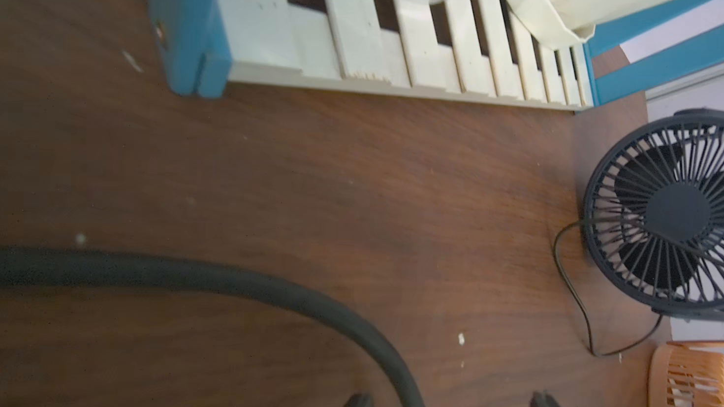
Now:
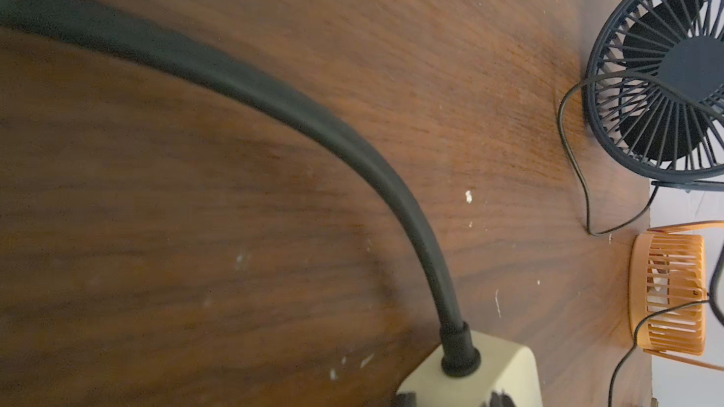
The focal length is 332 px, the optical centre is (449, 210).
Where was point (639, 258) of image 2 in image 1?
[657, 375]
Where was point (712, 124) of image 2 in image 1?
[702, 263]
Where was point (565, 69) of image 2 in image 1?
[560, 206]
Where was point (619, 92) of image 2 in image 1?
[614, 222]
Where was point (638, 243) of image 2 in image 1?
[655, 358]
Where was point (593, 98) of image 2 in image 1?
[590, 226]
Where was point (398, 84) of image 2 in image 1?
[402, 257]
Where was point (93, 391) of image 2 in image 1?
out of view
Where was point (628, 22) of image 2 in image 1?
[617, 163]
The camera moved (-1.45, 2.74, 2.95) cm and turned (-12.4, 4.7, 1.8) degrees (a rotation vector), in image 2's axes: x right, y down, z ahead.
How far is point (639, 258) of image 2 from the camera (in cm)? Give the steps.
Match in image 1: (657, 375)
Lens distortion: small, but non-square pixels can throw off triangulation
Depth ≈ 36.9 cm
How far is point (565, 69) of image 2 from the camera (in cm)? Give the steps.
Match in image 1: (560, 206)
Lens distortion: small, but non-square pixels can throw off triangulation
Depth ≈ 22.9 cm
